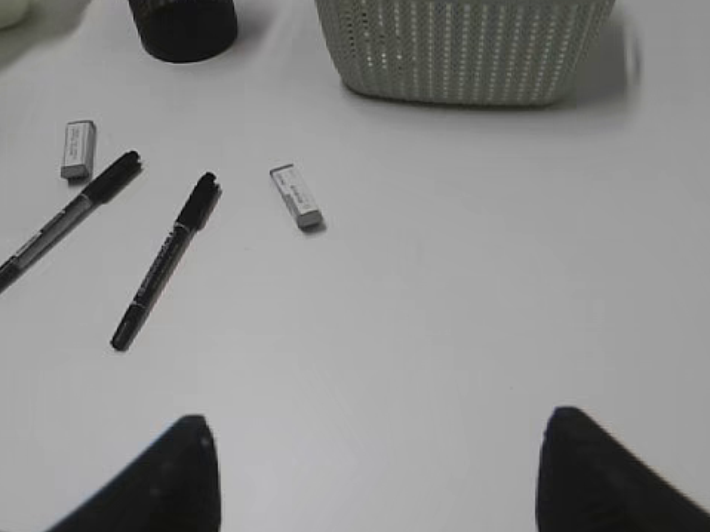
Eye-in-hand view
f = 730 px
From the wrist camera's point of view, how high or low is the basket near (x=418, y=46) relative to the gripper's aim? I need it in cm. Just the number. Count up as positive. Answer: +3.8
What's the z-distance of the black pen near (x=101, y=190) from the camera? I need it in cm. Just the number. Answer: 47.0
Going 100 cm along the direction the fingers point: short of the basket still? Answer: No
Align with the black pen near (x=101, y=190): left or right? Answer: left
Does aligning the hand with the basket involve moving right? Answer: Yes
